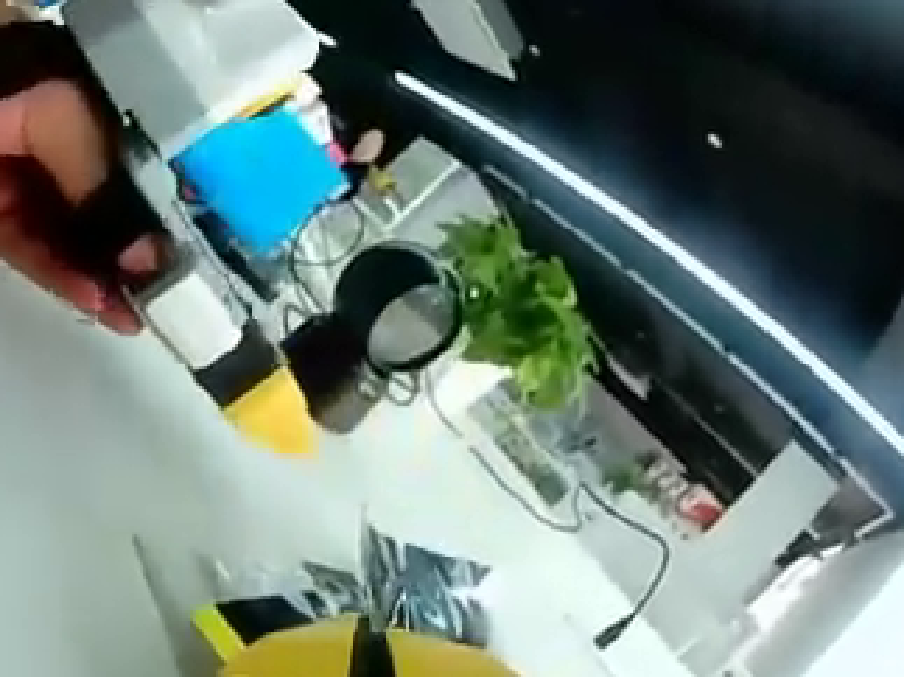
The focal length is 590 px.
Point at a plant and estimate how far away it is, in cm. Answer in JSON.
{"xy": [521, 317], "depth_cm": 90.4}
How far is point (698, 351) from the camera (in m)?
4.775
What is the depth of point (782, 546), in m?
4.115
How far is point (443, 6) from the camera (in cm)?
376.9
